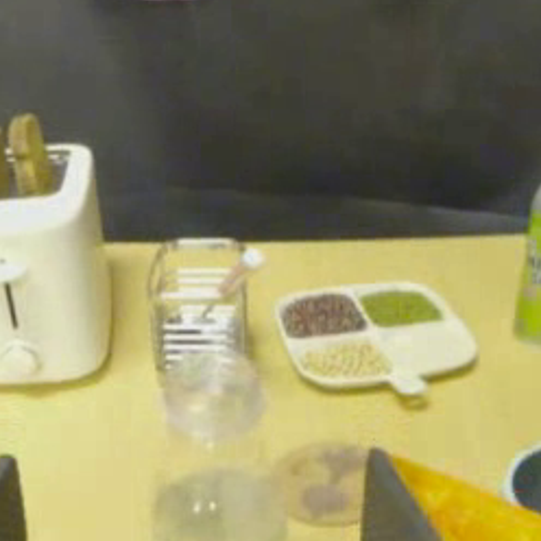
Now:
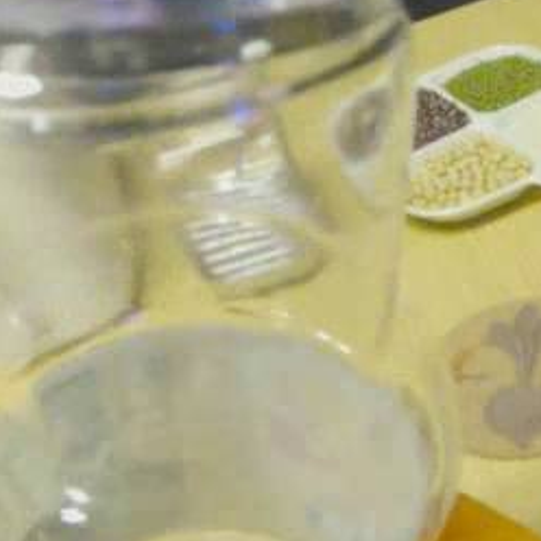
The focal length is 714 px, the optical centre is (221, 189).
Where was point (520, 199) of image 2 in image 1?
[374, 387]
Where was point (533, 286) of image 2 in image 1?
[360, 438]
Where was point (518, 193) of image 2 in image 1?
[374, 383]
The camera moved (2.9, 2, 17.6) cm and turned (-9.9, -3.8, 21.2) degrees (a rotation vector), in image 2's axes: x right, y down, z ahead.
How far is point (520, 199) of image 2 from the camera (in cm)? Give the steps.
In image 1: (374, 387)
Lens distortion: too large to triangulate
Estimated depth ~ 33.6 cm
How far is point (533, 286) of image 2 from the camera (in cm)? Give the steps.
In image 1: (360, 438)
Lens distortion: too large to triangulate
Estimated depth ~ 28.0 cm
